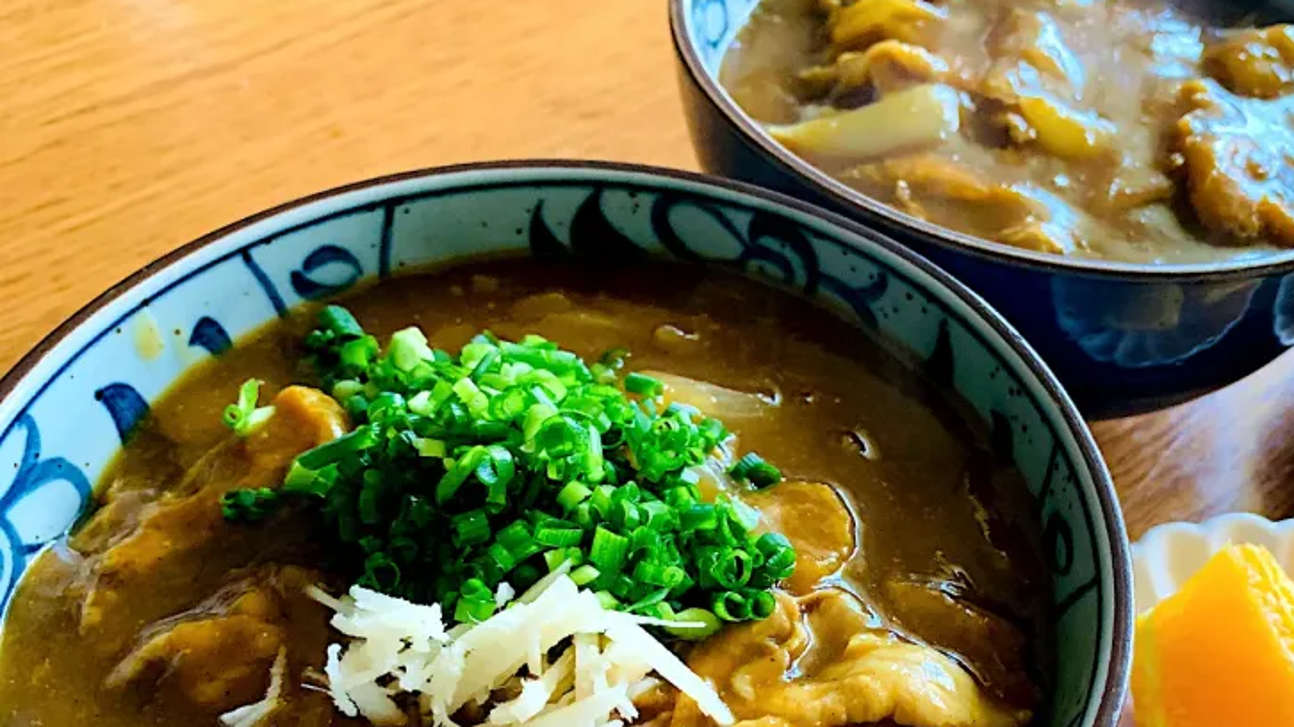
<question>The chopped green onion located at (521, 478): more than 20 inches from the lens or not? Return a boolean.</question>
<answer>false</answer>
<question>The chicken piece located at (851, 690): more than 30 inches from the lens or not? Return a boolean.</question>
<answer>false</answer>
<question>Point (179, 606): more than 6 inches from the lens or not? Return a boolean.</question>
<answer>true</answer>
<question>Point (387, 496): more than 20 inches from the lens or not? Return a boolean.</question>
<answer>false</answer>
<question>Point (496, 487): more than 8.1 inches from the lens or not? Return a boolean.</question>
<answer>true</answer>
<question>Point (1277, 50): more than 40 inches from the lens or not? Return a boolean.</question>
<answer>false</answer>
